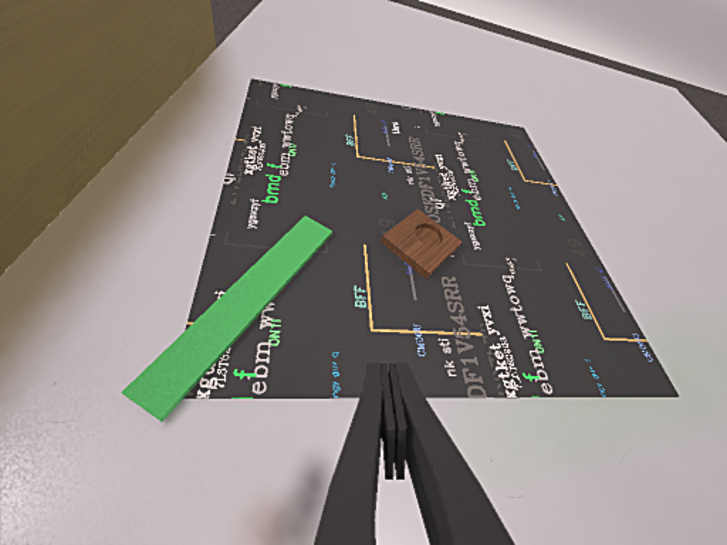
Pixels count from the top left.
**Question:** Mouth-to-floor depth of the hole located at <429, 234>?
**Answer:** 0.6 centimetres.

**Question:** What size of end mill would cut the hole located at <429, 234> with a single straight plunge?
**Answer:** 3.0 centimetres.

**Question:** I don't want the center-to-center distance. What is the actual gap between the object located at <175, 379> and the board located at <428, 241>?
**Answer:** 4.9 centimetres.

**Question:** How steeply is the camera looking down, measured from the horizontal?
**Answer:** 52°.

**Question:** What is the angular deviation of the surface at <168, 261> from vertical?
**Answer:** 90°.

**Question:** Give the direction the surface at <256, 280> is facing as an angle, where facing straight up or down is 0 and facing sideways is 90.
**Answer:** 0°.

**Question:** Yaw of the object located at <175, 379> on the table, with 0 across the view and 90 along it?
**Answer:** 61°.

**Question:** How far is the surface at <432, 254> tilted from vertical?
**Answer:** 90°.

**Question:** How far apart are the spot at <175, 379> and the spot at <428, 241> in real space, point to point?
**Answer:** 24.8 centimetres.

